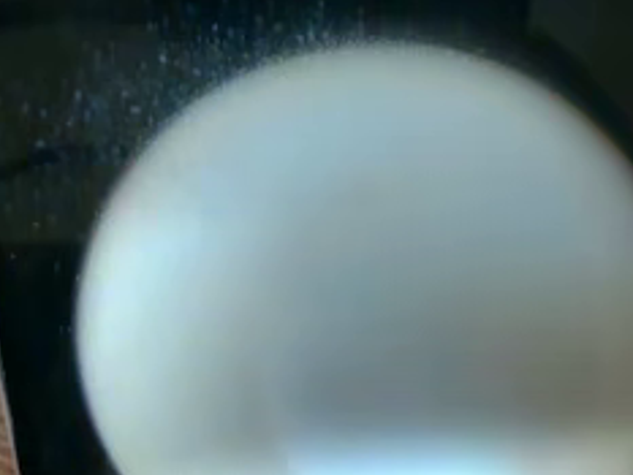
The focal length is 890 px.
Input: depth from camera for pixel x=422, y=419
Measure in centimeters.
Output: approx. 8.4cm
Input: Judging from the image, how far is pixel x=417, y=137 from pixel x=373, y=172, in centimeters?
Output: approx. 0.5cm
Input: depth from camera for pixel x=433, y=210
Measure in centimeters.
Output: approx. 8.0cm
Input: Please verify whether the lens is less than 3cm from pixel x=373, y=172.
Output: nope
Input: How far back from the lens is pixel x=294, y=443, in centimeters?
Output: approx. 8.6cm
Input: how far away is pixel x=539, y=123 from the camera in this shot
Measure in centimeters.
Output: approx. 7.9cm
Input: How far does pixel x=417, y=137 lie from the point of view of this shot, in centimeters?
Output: approx. 7.9cm
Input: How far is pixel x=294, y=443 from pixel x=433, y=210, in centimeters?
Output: approx. 2.7cm
